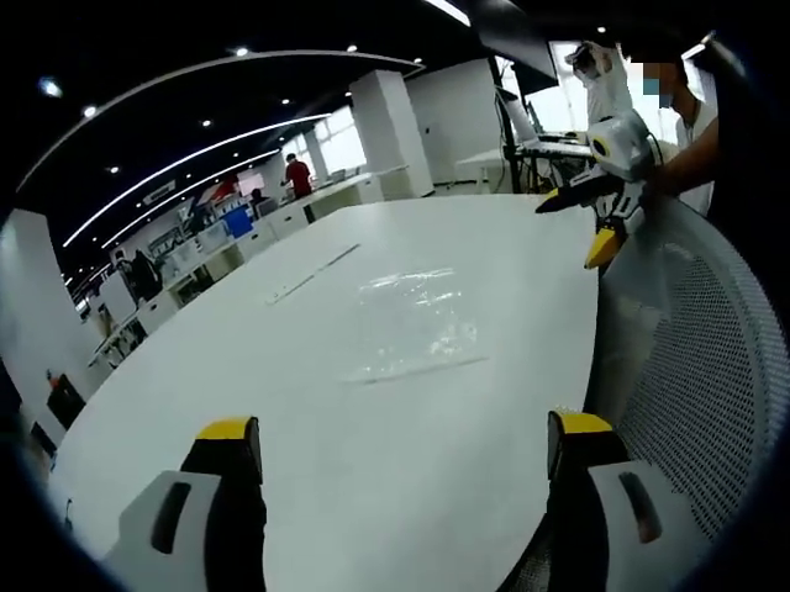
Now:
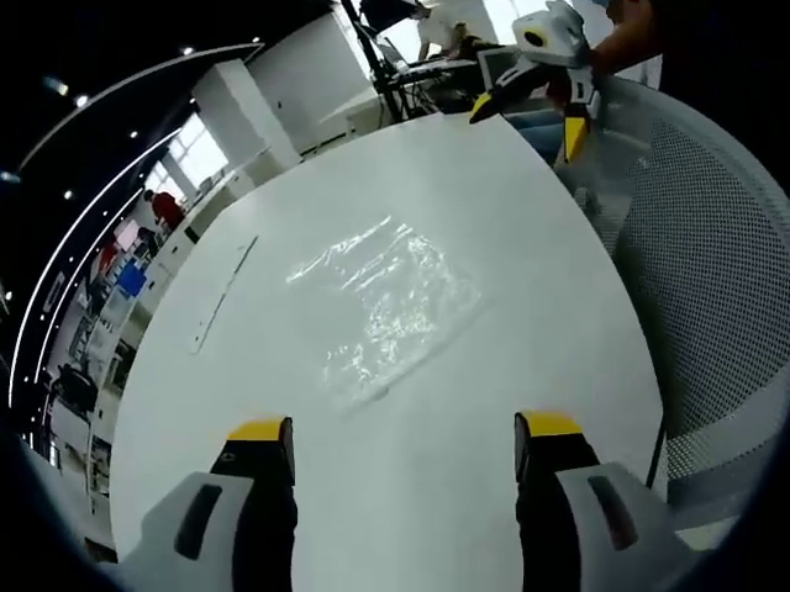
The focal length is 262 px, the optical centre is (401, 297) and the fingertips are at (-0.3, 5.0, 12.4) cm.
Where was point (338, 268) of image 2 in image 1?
[402, 291]
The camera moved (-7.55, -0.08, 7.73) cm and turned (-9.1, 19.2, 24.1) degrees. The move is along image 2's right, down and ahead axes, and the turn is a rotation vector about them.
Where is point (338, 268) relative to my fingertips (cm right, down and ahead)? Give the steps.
Same point in image 1: (402, 291)
Lens distortion: small
Without the rotation = (402, 291) rotated by (9.1, -19.2, -24.1) degrees = (301, 268)
Shift in x = 301 - 338 = -37 px
Pixels from centre = 301 - 401 = -100 px
Depth = (focal length * move right - pixels from centre * move ahead) / shift = (262 * (-7.55) - (-100) * 7.73) / (-37) = (-1978.1 - (-773)) / (-37) = -1205.1 / (-37) = 32.6 cm
Right of the camera ≈ -8.0 cm
Down from the camera ≈ -3.7 cm
Offset = (right, down, depth) - fingertips = (-8.0, -3.7, 32.6) - (-0.3, 5.0, 12.4) = (-7.7, -8.7, 20.2) cm
Would closing now pinch that exact spot? no
